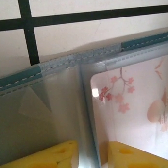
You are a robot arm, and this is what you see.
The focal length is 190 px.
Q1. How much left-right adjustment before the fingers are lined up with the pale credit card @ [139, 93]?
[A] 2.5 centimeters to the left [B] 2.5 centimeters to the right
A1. B

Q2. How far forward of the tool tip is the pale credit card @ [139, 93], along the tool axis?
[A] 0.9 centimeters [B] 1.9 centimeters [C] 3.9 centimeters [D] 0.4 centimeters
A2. B

